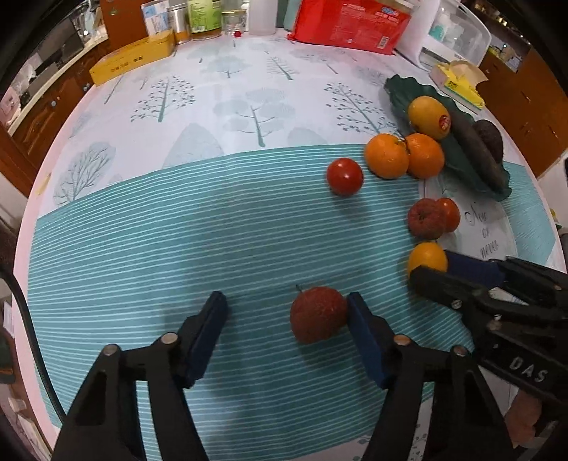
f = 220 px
Find the depth of the red lychee seen at <317, 314>.
A. 3 centimetres B. 6 centimetres C. 10 centimetres
Answer: C
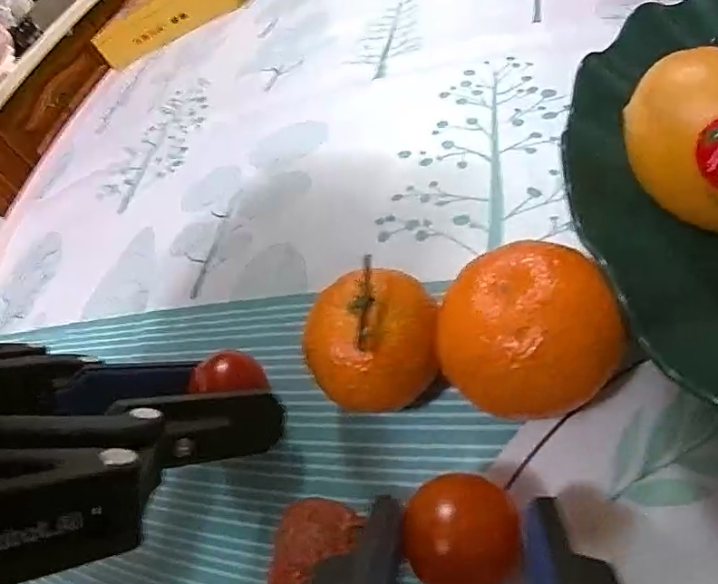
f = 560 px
Find the depth of the large yellow fruit seen at <715, 152>.
A. 11 centimetres B. 7 centimetres C. 4 centimetres
Answer: A
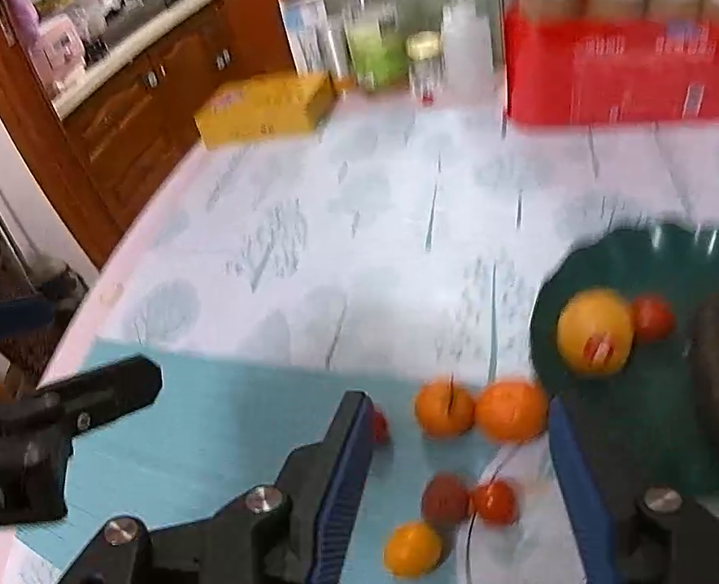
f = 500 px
Find the depth of pixel <98, 507>.
A. 73 centimetres B. 35 centimetres
Answer: B
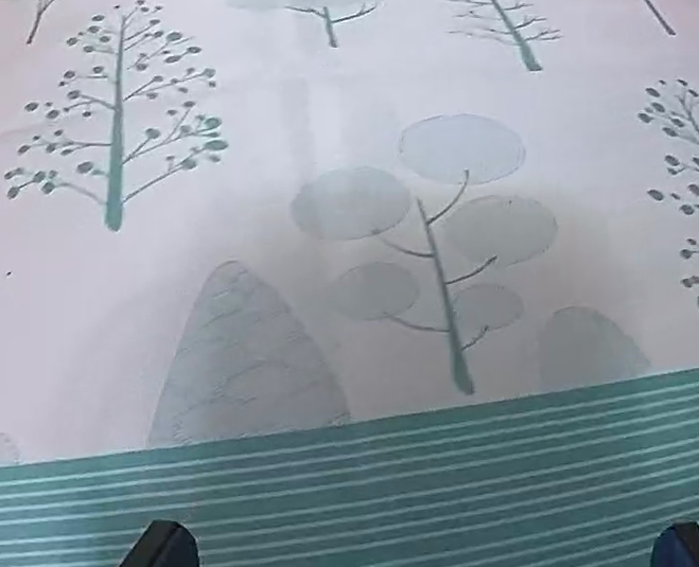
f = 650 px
Find the depth of pixel <205, 344>.
A. 9 centimetres B. 18 centimetres C. 84 centimetres D. 39 centimetres
Answer: B
